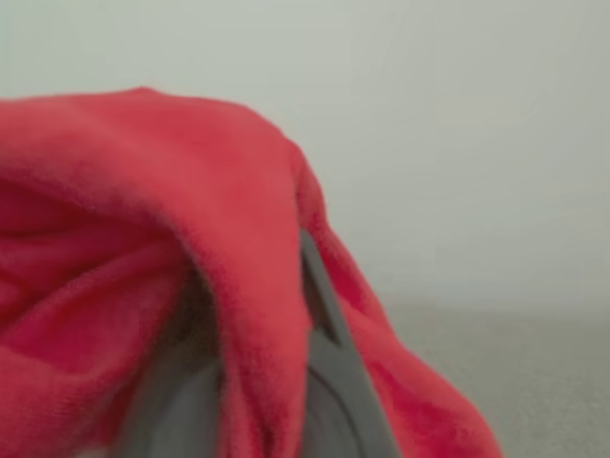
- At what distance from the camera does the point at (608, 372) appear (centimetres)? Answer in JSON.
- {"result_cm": 46.6}
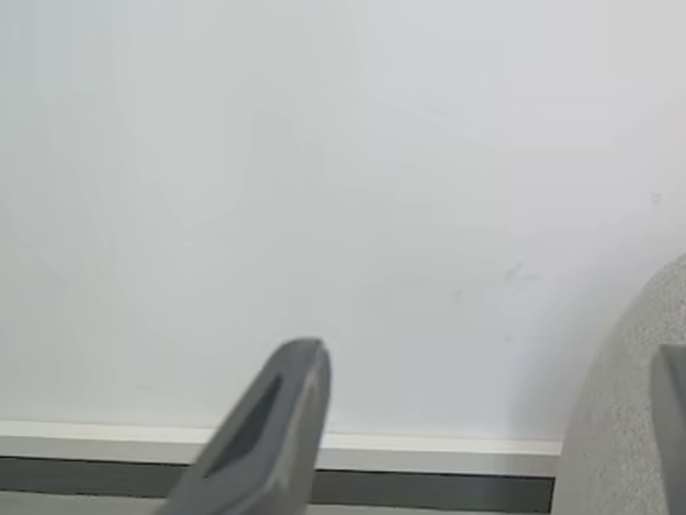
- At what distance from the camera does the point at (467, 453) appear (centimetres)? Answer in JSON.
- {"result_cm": 60.0}
